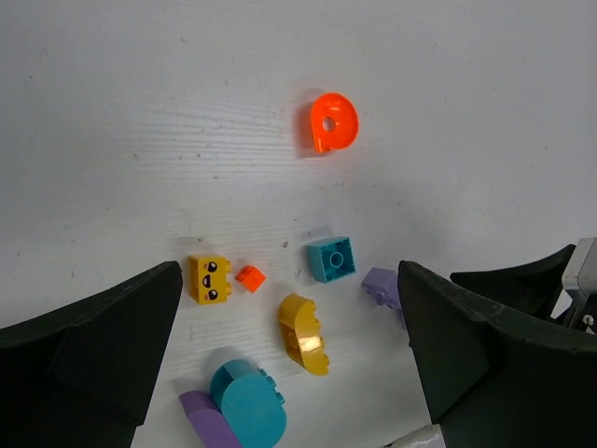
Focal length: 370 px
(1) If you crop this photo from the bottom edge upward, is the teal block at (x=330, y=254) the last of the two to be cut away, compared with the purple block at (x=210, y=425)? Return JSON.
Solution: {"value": "yes"}
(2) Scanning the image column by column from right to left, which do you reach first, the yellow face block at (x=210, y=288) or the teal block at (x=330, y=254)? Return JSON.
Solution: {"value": "the teal block"}
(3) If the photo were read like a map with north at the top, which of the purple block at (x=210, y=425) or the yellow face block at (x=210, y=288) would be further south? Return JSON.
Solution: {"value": "the purple block"}
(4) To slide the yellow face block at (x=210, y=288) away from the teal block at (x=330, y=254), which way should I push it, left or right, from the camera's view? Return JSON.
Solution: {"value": "left"}
